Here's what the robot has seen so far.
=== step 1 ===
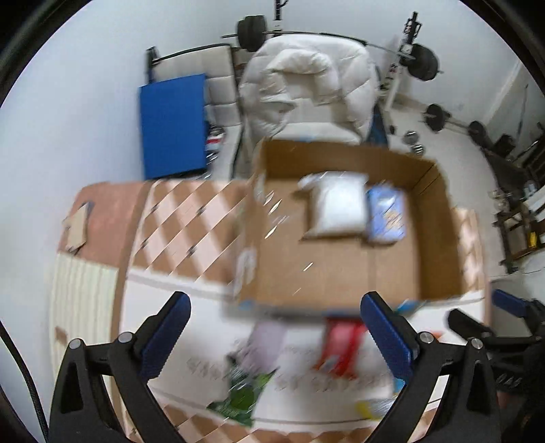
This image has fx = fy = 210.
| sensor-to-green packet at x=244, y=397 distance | 0.23 m |
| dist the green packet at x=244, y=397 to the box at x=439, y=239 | 0.41 m |
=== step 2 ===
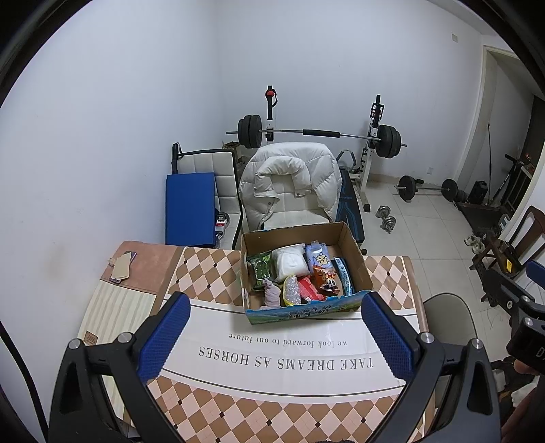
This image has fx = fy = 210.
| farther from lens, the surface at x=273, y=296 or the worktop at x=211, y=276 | The worktop at x=211, y=276 |
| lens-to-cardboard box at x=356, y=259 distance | 0.57 m |
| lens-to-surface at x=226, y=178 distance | 1.15 m |
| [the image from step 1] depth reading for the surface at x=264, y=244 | 0.35 m |
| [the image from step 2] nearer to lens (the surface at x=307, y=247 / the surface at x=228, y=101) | The surface at x=307, y=247 |
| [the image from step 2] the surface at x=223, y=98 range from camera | 1.65 m |
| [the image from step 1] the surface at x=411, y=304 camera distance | 0.21 m |
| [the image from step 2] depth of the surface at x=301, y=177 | 1.12 m |
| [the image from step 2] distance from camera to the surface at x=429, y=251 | 1.50 m |
